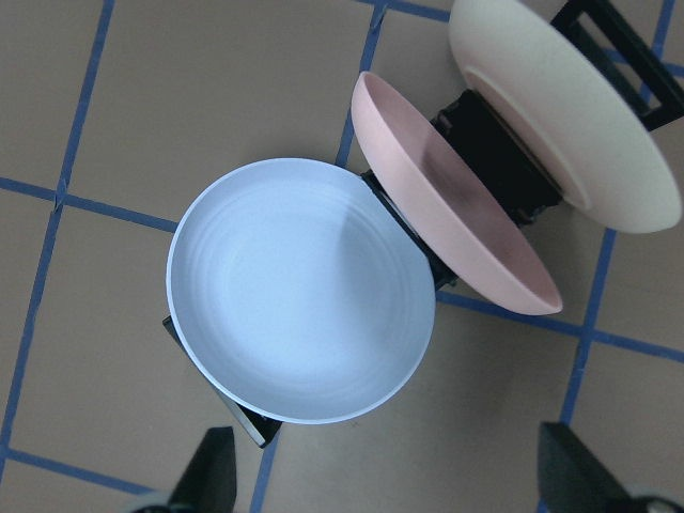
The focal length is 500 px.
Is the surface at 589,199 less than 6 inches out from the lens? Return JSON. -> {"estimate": false}
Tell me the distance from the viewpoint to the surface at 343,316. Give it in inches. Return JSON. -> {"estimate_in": 16.0}
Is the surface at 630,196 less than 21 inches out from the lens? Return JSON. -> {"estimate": true}
